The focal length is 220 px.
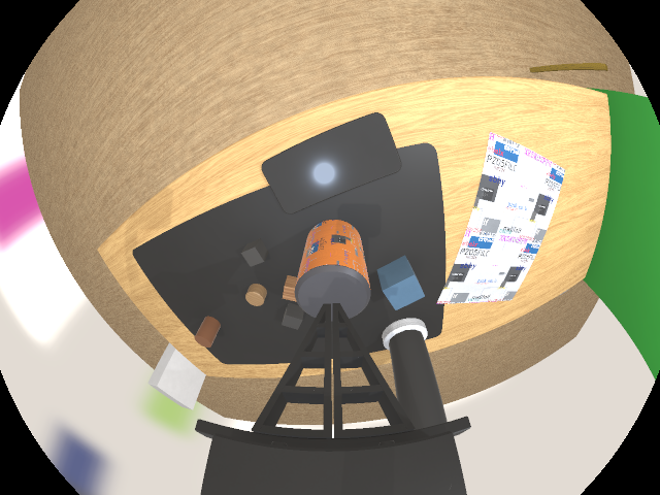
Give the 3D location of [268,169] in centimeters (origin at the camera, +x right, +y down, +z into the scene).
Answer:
(-7.3, -9.3, 24.2)

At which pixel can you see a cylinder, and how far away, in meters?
[256,294], 0.323 meters

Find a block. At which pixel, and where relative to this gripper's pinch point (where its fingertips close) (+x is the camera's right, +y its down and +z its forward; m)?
(290,288), offset (-0.058, 0.023, 0.184)

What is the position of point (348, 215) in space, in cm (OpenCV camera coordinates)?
(2.3, -4.2, 27.8)

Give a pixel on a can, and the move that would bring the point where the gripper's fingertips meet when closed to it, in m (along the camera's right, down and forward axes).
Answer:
(333, 269), offset (0.002, -0.016, 0.063)

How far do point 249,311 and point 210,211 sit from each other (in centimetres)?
19.9

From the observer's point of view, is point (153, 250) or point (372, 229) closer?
point (372, 229)

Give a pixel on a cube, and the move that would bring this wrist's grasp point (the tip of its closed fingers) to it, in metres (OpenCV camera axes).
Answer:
(400, 283), offset (0.091, 0.011, 0.147)

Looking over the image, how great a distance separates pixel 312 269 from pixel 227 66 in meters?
1.309

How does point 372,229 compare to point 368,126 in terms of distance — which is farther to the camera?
point 372,229

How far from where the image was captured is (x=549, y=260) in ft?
0.999

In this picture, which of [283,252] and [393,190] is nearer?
[393,190]

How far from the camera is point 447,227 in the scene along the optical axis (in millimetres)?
282

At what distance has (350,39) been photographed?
755 mm

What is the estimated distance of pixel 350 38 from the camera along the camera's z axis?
75.2 centimetres

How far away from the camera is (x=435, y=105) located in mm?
201

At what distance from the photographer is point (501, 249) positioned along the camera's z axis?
295 mm

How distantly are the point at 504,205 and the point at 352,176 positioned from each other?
243 millimetres

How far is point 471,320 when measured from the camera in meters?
0.385

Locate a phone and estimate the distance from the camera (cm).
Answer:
(332, 163), 23.8 cm

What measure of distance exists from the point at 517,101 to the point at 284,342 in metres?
0.594

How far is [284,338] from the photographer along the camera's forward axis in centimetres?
41.5
